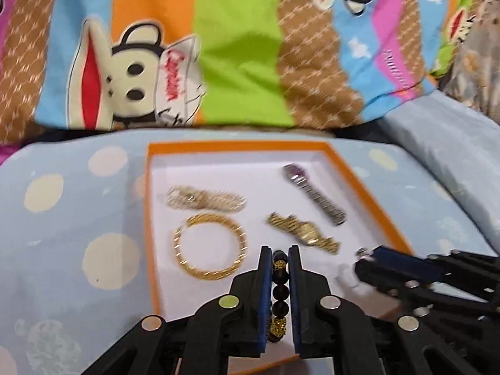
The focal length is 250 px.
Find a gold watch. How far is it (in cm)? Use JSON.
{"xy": [305, 231], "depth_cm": 22.2}
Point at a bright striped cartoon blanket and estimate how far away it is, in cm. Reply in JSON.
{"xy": [90, 24], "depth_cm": 21.0}
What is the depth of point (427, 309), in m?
0.11
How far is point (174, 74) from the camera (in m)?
0.33
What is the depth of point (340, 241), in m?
0.23
